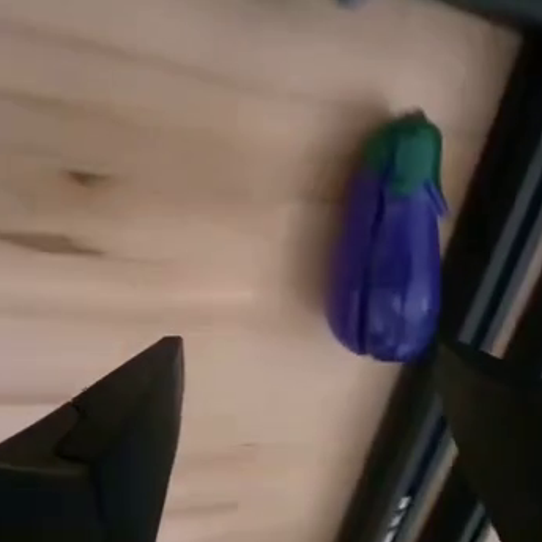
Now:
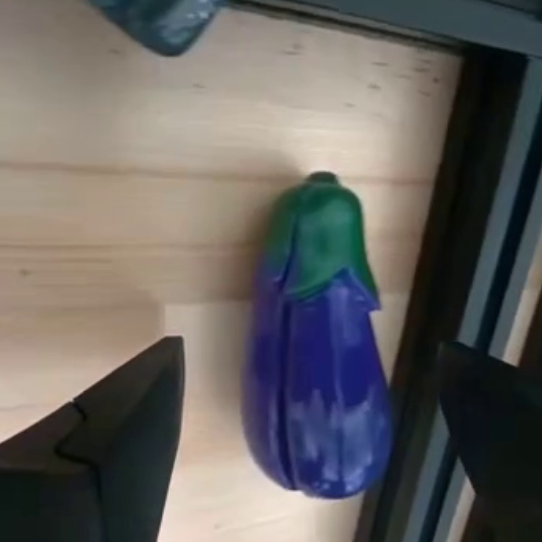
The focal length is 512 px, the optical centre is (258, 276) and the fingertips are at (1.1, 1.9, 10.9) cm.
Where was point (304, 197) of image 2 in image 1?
[402, 127]
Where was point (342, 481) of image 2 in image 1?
[399, 349]
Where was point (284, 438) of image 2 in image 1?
[363, 314]
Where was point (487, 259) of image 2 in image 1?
[521, 200]
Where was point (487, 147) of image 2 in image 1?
[534, 110]
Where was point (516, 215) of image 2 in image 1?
out of view
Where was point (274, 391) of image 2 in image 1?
[360, 272]
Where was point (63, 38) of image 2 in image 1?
out of view
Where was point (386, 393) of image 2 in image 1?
[439, 285]
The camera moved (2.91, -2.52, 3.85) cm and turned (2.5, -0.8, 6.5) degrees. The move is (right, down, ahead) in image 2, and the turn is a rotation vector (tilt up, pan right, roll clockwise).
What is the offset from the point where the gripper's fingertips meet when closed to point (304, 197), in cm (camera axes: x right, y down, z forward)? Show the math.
Same point in image 1: (402, 127)
Lens distortion: small
Corrected for the turn = (402, 127) rotated by (-2.5, 0.8, -6.5) degrees = (391, 135)
Parallax in x = 391 - 304 = 87 px
Pixels from centre = 391 - 258 = 133 px
Depth = (focal length × move right - pixels from centre × move ahead) / parallax = (512 × 2.91 - 133 × 3.85) / 87 = (1489.92 - 512.05) / 87 = 977.87 / 87 = 11.2 cm
Right of the camera = (x - centre x) × depth / focal length = (304 - 258) × 11.2 / 512 = 1.0 cm
Down from the camera = (y - centre y) × depth / focal length = (197 - 276) × 11.2 / 512 = -1.7 cm
From the fingertips = (right, down, depth) - fingertips = (1.0, -1.7, 11.2) - (1.1, 1.9, 10.9) = (-0.1, -3.6, 0.3) cm
Between the fingers? no
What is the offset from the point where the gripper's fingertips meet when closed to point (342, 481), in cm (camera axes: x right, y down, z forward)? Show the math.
Same point in image 1: (399, 349)
Lens distortion: small
Corrected for the turn = (399, 349) rotated by (-2.5, 0.8, -6.5) degrees = (416, 355)
Parallax in y = 355 - 481 = -126 px
Pixels from centre = 355 - 276 = 79 px
Depth = (focal length × move down - pixels from centre × move ahead) / parallax = (512 × (-2.52) - 79 × 3.85) / (-126) = (-1290.24 - 304.15) / (-126) = -1594.39 / (-126) = 12.7 cm
Right of the camera = (x - centre x) × depth / focal length = (342 - 258) × 12.7 / 512 = 2.1 cm
Down from the camera = (y - centre y) × depth / focal length = (481 - 276) × 12.7 / 512 = 5.1 cm
From the fingertips = (right, down, depth) - fingertips = (2.1, 5.1, 12.7) - (1.1, 1.9, 10.9) = (1.0, 3.2, 1.8) cm
Between the fingers? no
